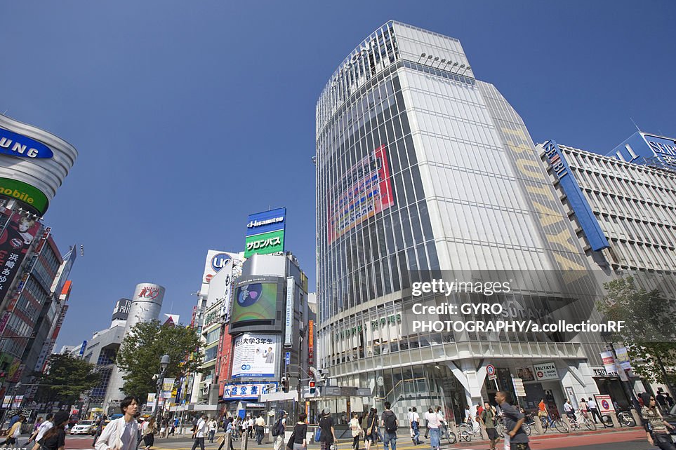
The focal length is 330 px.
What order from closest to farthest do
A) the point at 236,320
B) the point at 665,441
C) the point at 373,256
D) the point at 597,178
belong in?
the point at 665,441
the point at 373,256
the point at 597,178
the point at 236,320

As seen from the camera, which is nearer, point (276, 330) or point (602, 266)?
point (602, 266)

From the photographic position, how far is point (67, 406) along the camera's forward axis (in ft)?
222

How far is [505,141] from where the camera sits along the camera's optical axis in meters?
40.9

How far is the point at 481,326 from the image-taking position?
85.8 ft

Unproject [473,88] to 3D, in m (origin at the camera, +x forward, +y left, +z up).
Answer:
(43.95, -18.07, 18.23)

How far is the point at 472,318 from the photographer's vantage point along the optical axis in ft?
86.4

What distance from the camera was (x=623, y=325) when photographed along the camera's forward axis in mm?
26379

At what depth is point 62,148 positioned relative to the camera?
5466 cm

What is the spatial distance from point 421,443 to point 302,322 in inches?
1910

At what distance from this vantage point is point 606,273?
37347 millimetres

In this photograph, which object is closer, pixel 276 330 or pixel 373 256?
pixel 373 256

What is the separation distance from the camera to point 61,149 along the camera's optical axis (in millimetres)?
54440

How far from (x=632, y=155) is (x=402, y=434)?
59257mm

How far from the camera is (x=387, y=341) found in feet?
98.4

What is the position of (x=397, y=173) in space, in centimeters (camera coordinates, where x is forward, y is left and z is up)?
(3604, -655, 568)

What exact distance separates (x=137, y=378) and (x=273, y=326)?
928 inches

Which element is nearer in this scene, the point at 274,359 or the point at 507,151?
the point at 507,151

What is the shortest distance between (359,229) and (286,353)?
29575mm

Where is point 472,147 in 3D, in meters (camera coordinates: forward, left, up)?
(37.39, -15.23, 8.81)

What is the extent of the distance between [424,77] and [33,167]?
5964cm

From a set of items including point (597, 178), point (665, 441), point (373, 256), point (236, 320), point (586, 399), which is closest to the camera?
point (665, 441)

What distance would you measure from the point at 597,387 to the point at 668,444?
88.2 feet
